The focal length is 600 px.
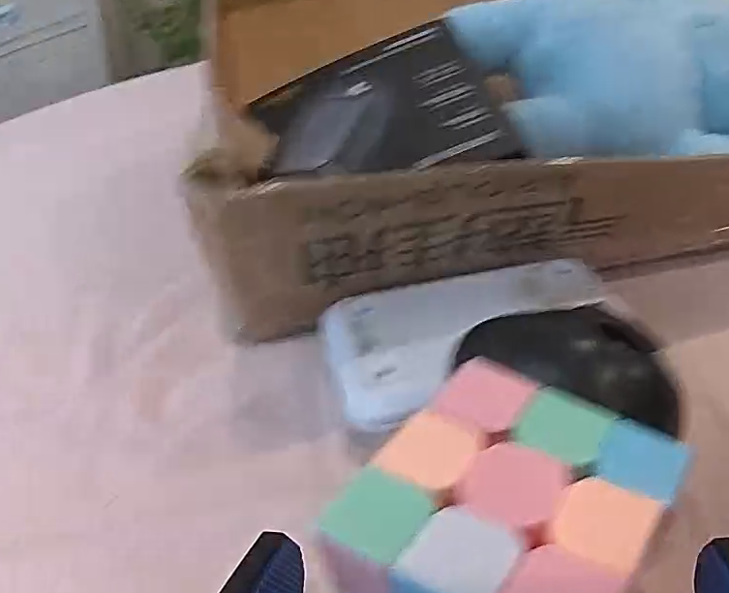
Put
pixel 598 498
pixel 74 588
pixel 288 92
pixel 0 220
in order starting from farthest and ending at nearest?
pixel 0 220, pixel 288 92, pixel 74 588, pixel 598 498

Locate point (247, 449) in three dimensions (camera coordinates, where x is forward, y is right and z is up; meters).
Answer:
(0.183, -0.038, -0.047)

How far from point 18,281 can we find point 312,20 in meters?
0.249

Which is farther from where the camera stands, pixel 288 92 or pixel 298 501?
pixel 288 92

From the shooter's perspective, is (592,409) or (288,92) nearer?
(592,409)

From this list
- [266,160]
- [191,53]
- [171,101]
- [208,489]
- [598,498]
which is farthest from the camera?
[191,53]

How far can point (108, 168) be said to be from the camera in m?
0.427

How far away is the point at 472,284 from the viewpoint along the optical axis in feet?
0.673

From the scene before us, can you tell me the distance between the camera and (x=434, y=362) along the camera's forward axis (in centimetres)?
17.5

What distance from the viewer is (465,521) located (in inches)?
3.83

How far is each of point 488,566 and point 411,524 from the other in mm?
16

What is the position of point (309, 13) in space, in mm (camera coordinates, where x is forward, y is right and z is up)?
(393, -47, 201)

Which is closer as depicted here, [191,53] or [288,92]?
[288,92]

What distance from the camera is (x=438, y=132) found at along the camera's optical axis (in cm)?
20.0

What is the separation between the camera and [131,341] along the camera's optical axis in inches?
9.41

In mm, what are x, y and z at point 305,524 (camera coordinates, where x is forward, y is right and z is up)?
(157, -18, -62)

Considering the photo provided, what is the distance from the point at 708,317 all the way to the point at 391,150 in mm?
143

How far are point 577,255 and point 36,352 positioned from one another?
24.0cm

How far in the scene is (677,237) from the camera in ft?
0.779

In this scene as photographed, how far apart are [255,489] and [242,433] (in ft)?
0.081

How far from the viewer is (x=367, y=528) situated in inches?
3.90

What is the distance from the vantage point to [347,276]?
21.0 cm

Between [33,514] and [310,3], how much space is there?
372 mm
